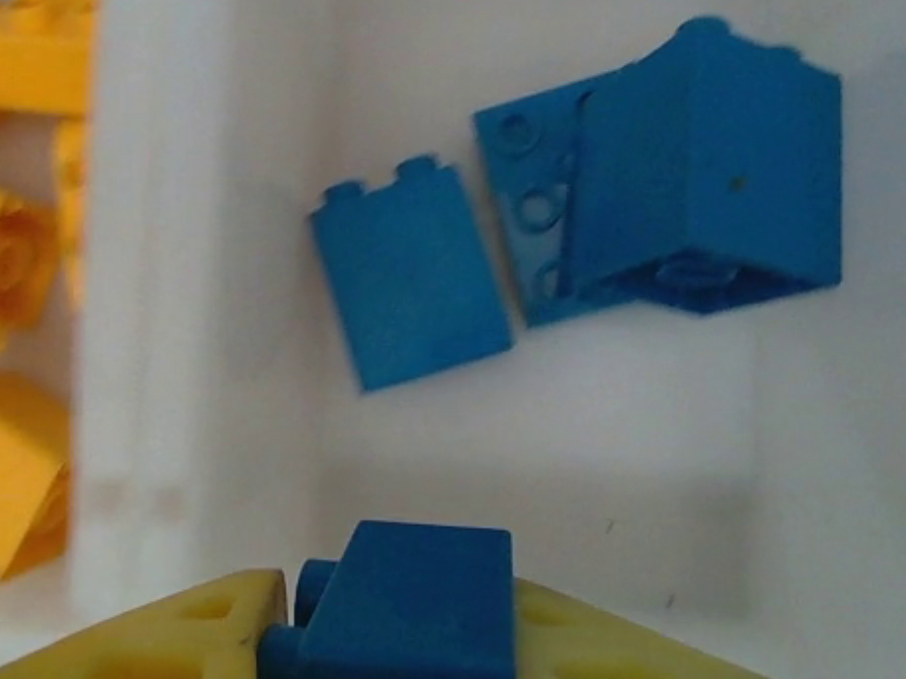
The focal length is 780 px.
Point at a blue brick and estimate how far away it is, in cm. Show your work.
Position in the image: (414, 622)
Opposite edges: (261, 666), (515, 666)
Size in pixels = 515 − 261 = 254 px
Physical size ≈ 2.3 cm
Distance = focal length × physical size ÷ size in pixels = 780 × 2.3 ÷ 254 = 7.1 cm
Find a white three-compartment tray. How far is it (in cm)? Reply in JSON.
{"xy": [148, 257], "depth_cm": 11.5}
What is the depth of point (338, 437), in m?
0.188
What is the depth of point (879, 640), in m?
0.121
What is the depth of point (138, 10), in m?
0.117
